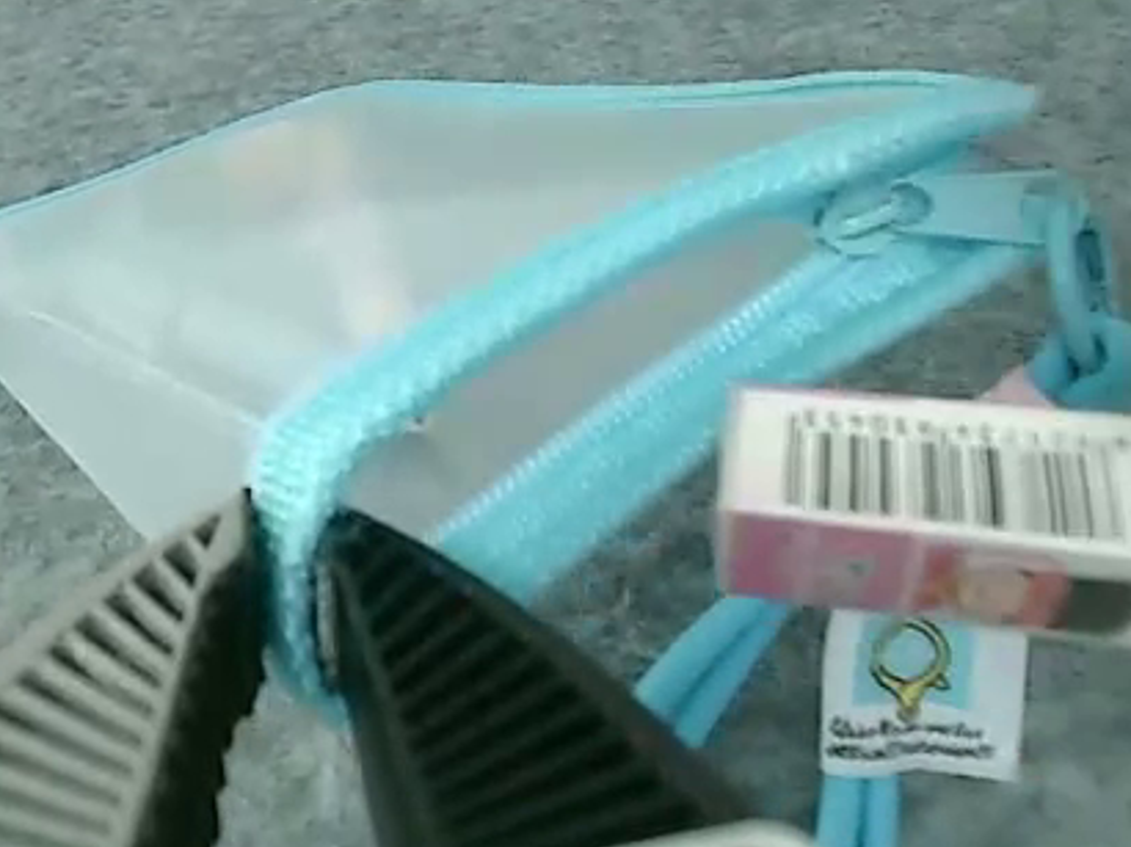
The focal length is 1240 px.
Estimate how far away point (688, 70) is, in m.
0.34
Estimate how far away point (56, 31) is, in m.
0.41
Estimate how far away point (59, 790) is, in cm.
8.7
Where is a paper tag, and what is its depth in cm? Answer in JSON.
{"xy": [922, 696], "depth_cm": 20.1}
